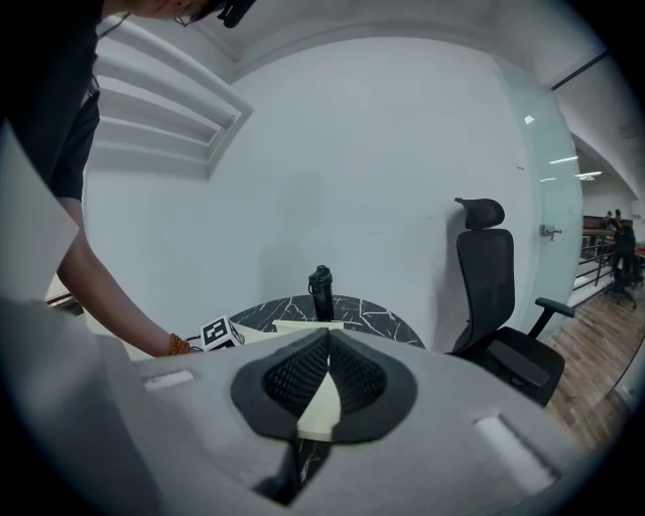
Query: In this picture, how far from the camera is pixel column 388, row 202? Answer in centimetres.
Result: 81 cm
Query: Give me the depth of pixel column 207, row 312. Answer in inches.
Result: 41 in
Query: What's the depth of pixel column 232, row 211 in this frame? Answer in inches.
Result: 42 in
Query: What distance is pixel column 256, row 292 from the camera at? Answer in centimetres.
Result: 115 cm
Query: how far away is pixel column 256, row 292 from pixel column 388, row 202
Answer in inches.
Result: 45 in
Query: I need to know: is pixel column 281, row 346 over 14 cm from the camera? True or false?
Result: False
